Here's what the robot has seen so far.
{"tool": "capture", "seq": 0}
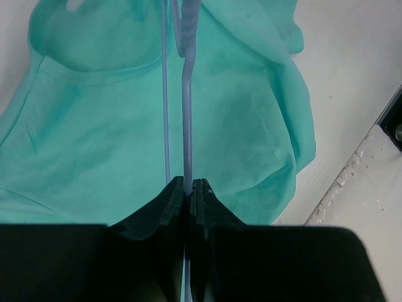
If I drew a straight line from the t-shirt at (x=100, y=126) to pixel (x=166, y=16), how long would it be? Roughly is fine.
143mm

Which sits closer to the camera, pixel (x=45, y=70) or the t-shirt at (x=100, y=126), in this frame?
pixel (x=45, y=70)

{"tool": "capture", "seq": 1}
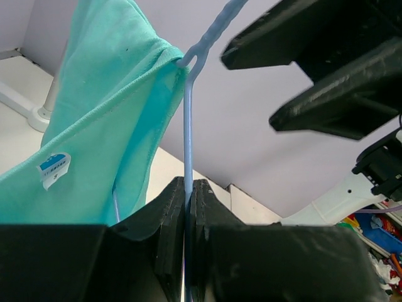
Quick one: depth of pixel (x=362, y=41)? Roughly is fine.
142mm

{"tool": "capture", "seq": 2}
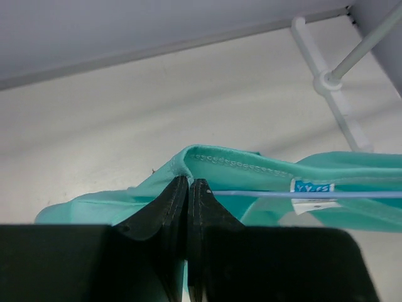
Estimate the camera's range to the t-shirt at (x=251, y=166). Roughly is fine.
158mm

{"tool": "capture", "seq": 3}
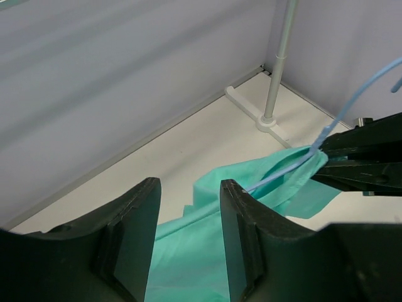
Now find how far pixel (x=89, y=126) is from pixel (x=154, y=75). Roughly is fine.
215mm

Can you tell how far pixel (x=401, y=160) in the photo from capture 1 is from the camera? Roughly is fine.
406mm

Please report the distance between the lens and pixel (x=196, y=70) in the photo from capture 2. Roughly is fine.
558mm

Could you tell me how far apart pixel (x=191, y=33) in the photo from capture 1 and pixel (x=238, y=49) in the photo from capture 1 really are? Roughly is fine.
567mm

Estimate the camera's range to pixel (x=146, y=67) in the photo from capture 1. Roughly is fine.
151mm

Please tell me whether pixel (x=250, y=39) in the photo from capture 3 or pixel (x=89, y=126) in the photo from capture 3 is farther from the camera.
pixel (x=250, y=39) in the photo from capture 3

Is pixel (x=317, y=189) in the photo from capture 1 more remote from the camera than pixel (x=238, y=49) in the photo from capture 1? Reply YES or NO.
YES

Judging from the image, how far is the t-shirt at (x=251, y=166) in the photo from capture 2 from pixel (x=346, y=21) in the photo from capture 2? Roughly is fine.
723mm

